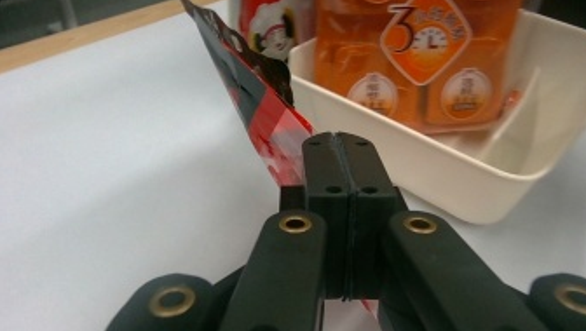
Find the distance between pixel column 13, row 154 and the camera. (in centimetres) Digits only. 24.6
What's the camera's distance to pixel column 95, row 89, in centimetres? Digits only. 30.5
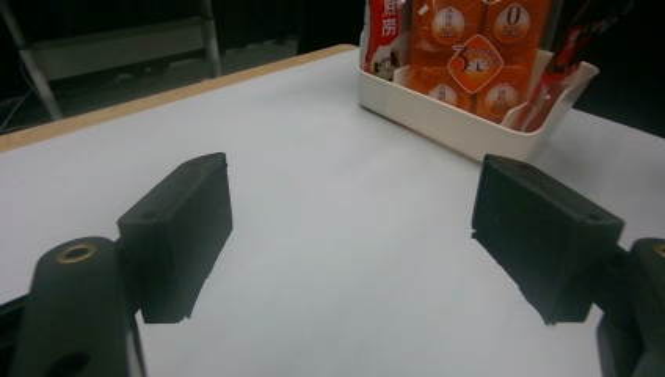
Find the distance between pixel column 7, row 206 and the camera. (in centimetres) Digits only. 27.4
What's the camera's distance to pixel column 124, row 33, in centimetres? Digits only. 152.1
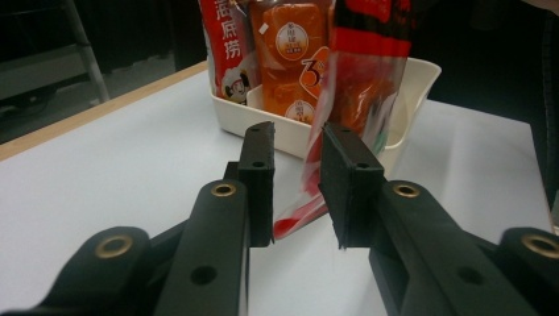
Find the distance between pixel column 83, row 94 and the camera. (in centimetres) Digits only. 188.5
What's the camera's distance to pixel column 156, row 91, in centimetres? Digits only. 47.9
